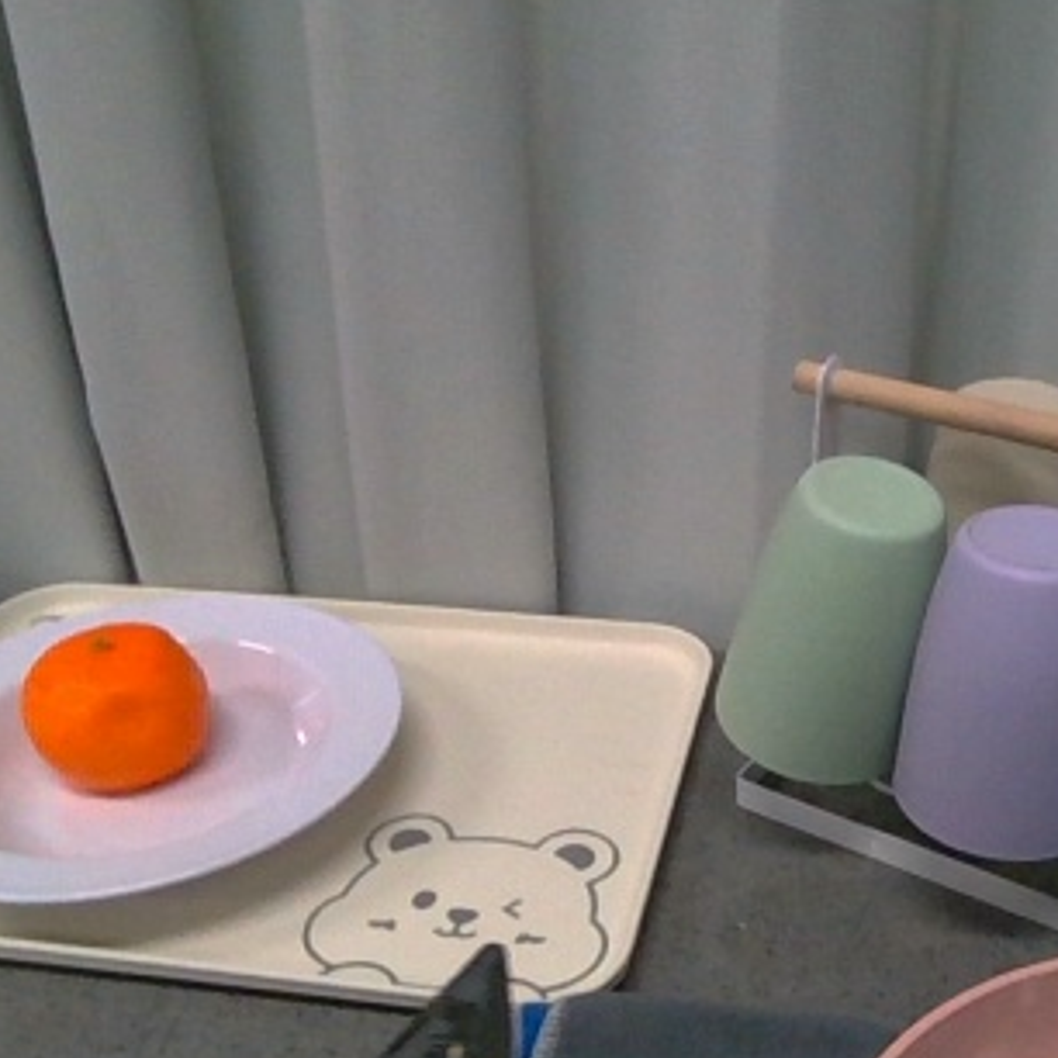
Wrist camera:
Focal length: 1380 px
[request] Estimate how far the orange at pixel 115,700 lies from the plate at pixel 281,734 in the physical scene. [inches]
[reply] Around 3in.
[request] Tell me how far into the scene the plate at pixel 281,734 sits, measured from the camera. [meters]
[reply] Around 0.64m.
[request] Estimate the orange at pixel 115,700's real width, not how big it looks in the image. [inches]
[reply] Around 3in.
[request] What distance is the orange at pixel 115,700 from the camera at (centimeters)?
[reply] Around 57cm.
